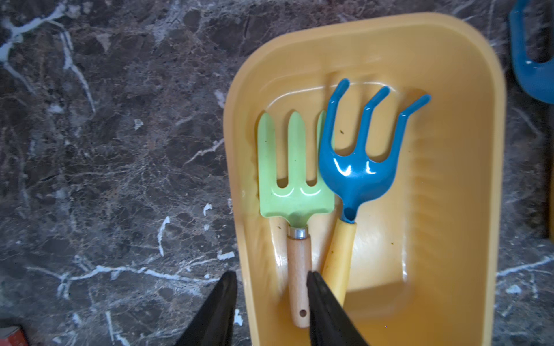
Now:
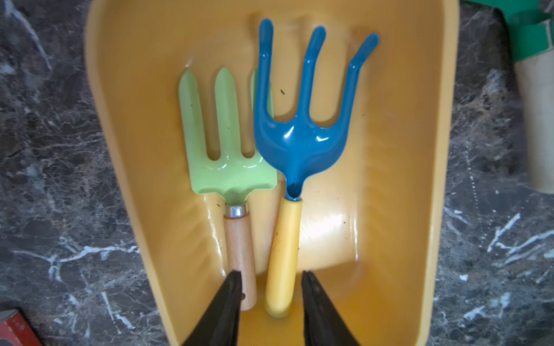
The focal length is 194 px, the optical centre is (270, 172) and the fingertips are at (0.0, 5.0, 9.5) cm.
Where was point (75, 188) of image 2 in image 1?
[98, 211]
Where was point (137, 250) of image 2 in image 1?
[146, 272]
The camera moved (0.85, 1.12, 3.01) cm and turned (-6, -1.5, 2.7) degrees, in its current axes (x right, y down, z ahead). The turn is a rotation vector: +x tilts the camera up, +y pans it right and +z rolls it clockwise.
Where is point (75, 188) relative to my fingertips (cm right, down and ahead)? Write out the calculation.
Match in image 1: (98, 211)
Lens distortion: small
With the camera's turn undone = (98, 211) rotated by (6, 1.5, -2.7) degrees = (111, 197)
Shift in x = 111 − 75 = 36 px
Pixels from centre = 111 − 270 = -159 px
Depth = (focal length × move right − pixels from centre × move ahead) / shift = (194 × 0.85 − (-159) × 3.01) / 36 = (164.9 − (-478.59)) / 36 = 643.49 / 36 = 17.9 cm
Right of the camera = (x − centre x) × depth / focal length = (75 − 270) × 17.9 / 194 = -18.0 cm
Down from the camera = (y − centre y) × depth / focal length = (188 − 172) × 17.9 / 194 = 1.5 cm
From the fingertips = (right, down, depth) − fingertips = (-18.0, 1.5, 17.9) − (0.0, 5.0, 9.5) = (-18.0, -3.5, 8.4) cm
Would closing now pinch that exact spot? no
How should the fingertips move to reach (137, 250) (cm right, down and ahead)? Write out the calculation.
Match in image 1: (146, 272)
Lens distortion: small
With the camera's turn undone = (146, 272) rotated by (6, 1.5, -2.7) degrees = (163, 251)
Shift in x = 163 − 137 = 26 px
Pixels from centre = 163 − 270 = -107 px
Depth = (focal length × move right − pixels from centre × move ahead) / shift = (194 × 0.85 − (-107) × 3.01) / 26 = (164.9 − (-322.07)) / 26 = 486.97 / 26 = 18.7 cm
Right of the camera ≈ -12.9 cm
Down from the camera ≈ 7.1 cm
From the fingertips = (right, down, depth) − fingertips = (-12.9, 7.1, 18.7) − (0.0, 5.0, 9.5) = (-12.9, 2.1, 9.2) cm
Would closing now pinch that exact spot? no
